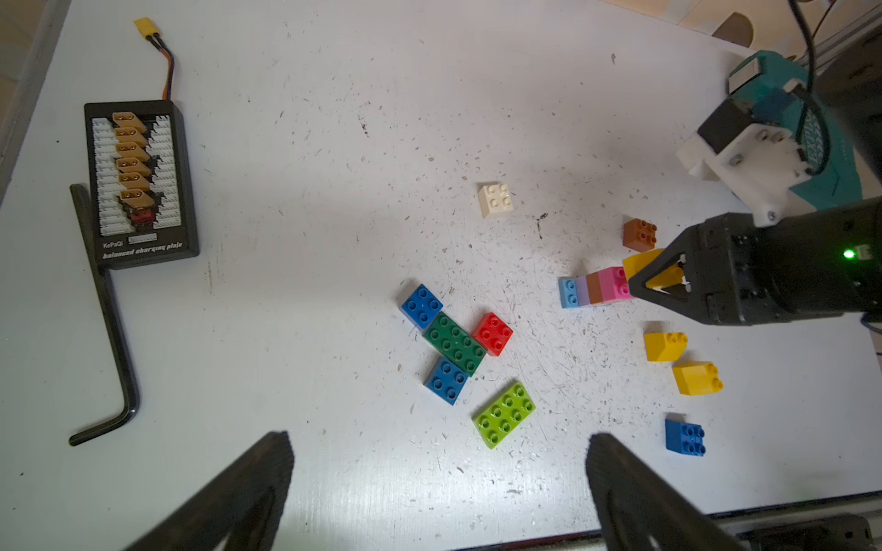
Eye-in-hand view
Q: How much space is there between your fingertips and the dark green long brick seen at (x=460, y=349)?
A: 22.0 cm.
Q: remaining gripper advance to the square blue brick seen at (x=421, y=306)?
A: 19.8 cm.
Q: How much space is there between your fingertips and the red square seen at (x=491, y=334)?
A: 23.3 cm.
Q: How big is the sideways gap from the hand to the square blue brick seen at (x=421, y=306), and which way?
A: 1.8 cm to the left.
Q: Figure out whether the hex key lies left or right of the hand.
A: Left.
Q: What's the remaining forward stroke to the hex key?
A: 10.4 cm.
